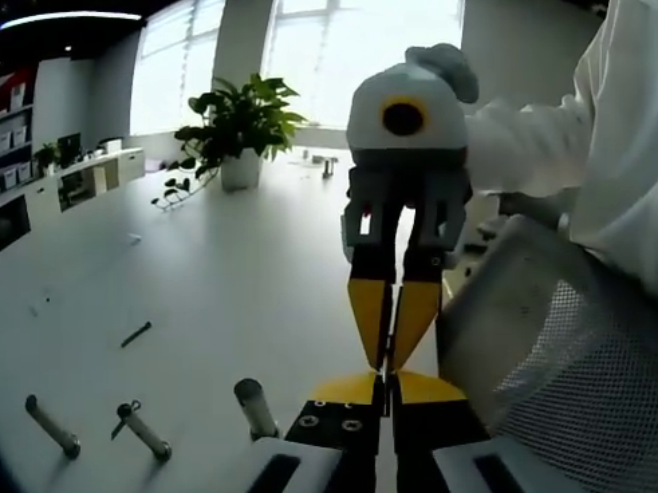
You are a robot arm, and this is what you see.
Comparing how far the potted plant at (240, 129) and the spot at pixel (527, 283) are from the camera, the nearer is the spot at pixel (527, 283).
The spot at pixel (194, 193) is at a depth of thirty-one inches.
From the viewpoint of this photo, the spot at pixel (566, 122) is eight inches away.
Along the camera's viewing axis, the spot at pixel (211, 133) is twenty-nine inches out.
Relative to the camera, the spot at pixel (500, 312) sits at a depth of ten inches.
The spot at pixel (355, 348) appears at a camera distance of eleven inches.
